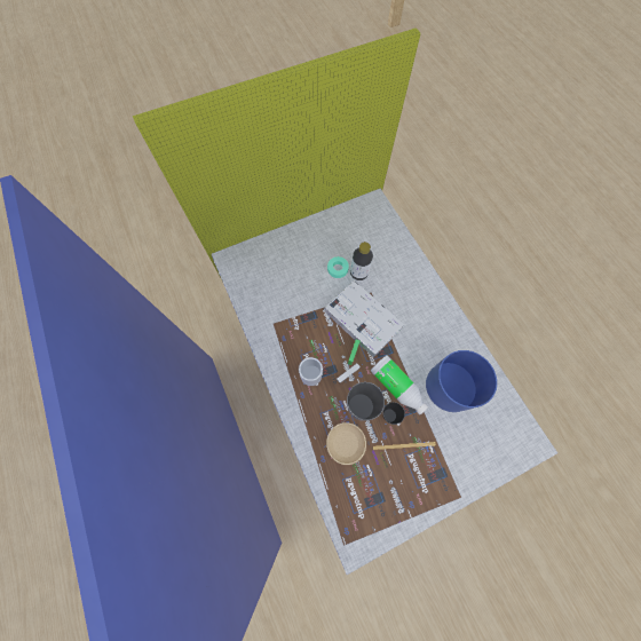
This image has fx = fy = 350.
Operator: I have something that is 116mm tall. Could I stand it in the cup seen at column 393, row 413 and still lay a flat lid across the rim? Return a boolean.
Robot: False
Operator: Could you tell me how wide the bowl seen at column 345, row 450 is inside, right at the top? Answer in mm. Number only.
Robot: 90
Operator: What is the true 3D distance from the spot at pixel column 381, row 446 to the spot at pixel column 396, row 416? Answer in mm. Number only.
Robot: 86
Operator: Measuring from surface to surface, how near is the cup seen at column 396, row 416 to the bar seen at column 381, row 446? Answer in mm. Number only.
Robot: 52
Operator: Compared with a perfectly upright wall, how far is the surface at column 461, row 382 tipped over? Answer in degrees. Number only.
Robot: 90
